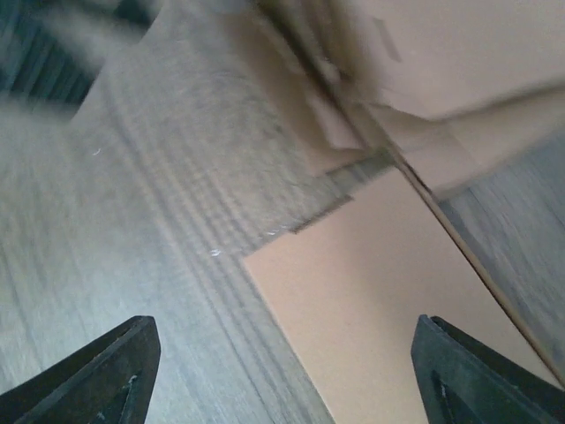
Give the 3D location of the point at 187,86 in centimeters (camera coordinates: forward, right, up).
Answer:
(31.6, -8.6, 11.6)

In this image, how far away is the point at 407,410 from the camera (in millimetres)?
212

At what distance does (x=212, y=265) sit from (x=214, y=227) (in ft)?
0.10

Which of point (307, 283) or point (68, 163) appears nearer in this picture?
point (307, 283)

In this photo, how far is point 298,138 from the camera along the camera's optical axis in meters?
0.27

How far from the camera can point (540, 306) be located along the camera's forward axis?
25.0 cm

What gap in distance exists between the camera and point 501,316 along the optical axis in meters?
0.23

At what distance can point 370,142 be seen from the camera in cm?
28.3

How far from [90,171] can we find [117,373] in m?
0.27

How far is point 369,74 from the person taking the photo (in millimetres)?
263

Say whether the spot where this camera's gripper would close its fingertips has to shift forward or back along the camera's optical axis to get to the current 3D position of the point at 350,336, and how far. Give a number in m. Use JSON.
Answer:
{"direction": "forward", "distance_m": 0.127}

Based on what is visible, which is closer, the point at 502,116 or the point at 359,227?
the point at 359,227

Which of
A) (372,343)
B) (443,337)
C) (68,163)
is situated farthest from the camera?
(68,163)

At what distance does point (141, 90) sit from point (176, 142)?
0.07 m

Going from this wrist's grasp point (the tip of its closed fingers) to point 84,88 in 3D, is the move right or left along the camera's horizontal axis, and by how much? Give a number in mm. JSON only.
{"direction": "left", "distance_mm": 55}

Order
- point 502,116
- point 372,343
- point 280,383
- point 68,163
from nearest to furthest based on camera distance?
point 372,343 < point 280,383 < point 502,116 < point 68,163

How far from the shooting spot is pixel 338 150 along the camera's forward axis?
27.1 centimetres

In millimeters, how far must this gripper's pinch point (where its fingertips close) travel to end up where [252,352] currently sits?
177

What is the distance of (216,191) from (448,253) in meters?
0.18

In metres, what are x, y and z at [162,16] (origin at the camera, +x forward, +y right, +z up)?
(0.338, -0.117, 0.194)

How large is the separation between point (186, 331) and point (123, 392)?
0.19 m

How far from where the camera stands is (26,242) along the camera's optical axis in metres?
0.29

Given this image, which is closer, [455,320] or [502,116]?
[455,320]

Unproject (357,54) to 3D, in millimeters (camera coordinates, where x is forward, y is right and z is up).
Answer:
(272, 60, 125)

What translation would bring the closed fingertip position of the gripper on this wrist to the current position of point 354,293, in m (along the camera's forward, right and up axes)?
(0.134, 0.047, -0.020)

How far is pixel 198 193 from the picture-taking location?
29.0cm

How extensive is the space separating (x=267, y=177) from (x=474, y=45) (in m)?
0.20
